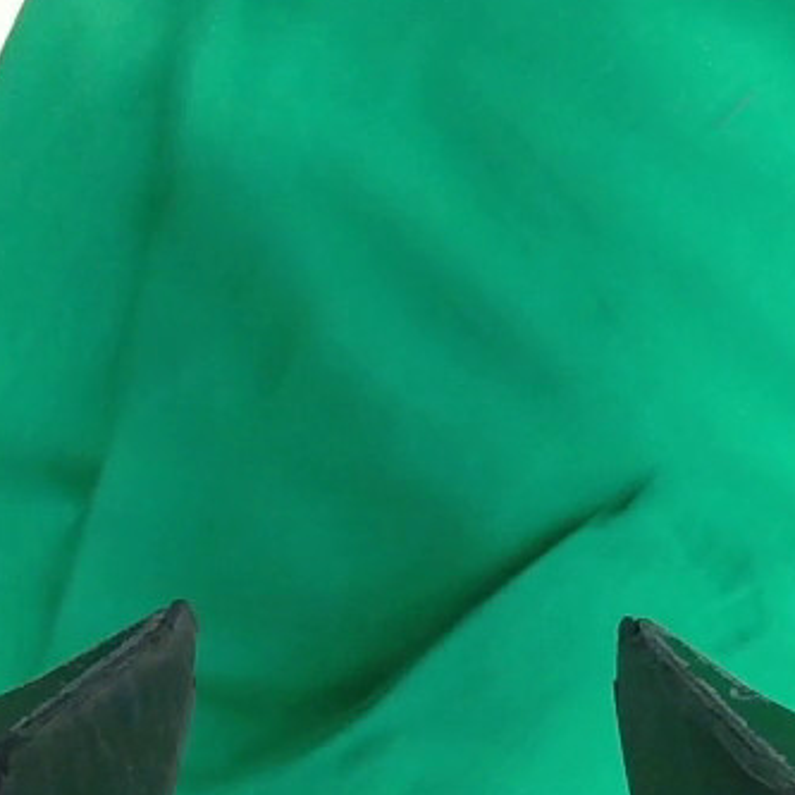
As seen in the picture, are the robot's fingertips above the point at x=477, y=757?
Yes.
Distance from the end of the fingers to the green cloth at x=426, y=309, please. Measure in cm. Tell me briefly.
9.2 cm.
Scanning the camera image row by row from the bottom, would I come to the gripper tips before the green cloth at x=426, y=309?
Yes.
